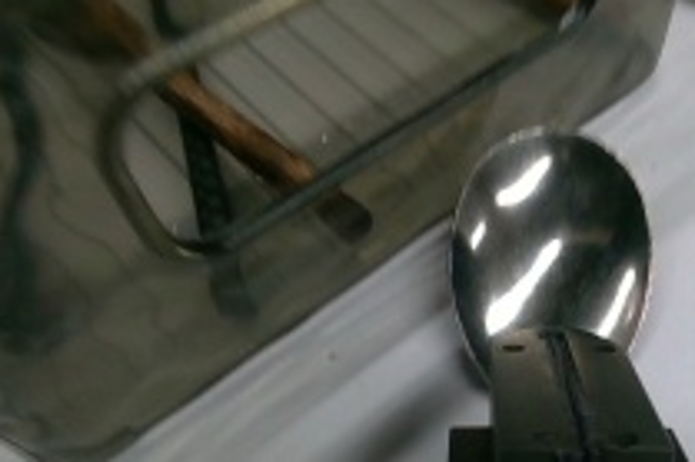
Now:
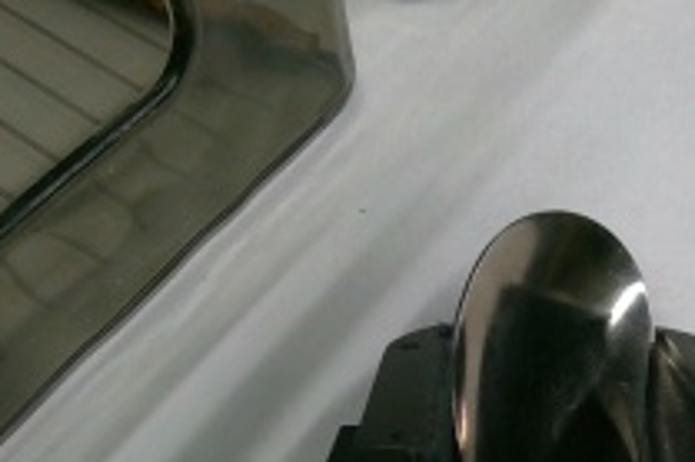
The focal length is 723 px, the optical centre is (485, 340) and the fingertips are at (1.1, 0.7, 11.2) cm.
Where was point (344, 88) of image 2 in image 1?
[649, 69]
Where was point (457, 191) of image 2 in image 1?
out of view
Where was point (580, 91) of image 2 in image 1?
out of view
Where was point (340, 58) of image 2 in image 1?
[653, 46]
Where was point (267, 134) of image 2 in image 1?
[596, 91]
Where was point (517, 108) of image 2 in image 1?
out of view
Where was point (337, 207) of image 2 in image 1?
[634, 159]
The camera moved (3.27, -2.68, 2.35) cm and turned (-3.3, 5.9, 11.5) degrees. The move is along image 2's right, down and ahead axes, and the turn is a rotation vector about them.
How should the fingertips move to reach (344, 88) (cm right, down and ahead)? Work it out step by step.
Same point in image 1: (649, 69)
Lens distortion: small
Without the rotation = (649, 69) rotated by (3.3, -5.9, -11.5) degrees = (514, 4)
Shift in x = 514 - 344 = 170 px
Pixels from centre = 514 - 485 = 29 px
Depth = (focal length · move right - pixels from centre · move ahead) / shift = (723 · 3.27 - 29 · 2.35) / 170 = (2364.21 - 68.15) / 170 = 2296.06 / 170 = 13.5 cm
Right of the camera = (x - centre x) · depth / focal length = (344 - 485) · 13.5 / 723 = -2.6 cm
Down from the camera = (y - centre y) · depth / focal length = (88 - 340) · 13.5 / 723 = -4.7 cm
From the fingertips = (right, down, depth) - fingertips = (-2.6, -4.7, 13.5) - (1.1, 0.7, 11.2) = (-3.7, -5.4, 2.3) cm
If I closed now, would that point be between the fingertips? no
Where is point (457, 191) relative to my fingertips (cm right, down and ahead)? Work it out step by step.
Same point in image 1: out of view, so can't triangulate
Depth ≈ 13.1 cm
Right of the camera = (x - centre x) · depth / focal length = (457 - 485) · 13.1 / 723 = -0.5 cm
Down from the camera = (y - centre y) · depth / focal length = (191 - 340) · 13.1 / 723 = -2.7 cm
From the fingertips = (right, down, depth) - fingertips = (-0.5, -2.7, 13.1) - (1.1, 0.7, 11.2) = (-1.6, -3.4, 1.9) cm
If I closed now, would that point be between the fingertips? no
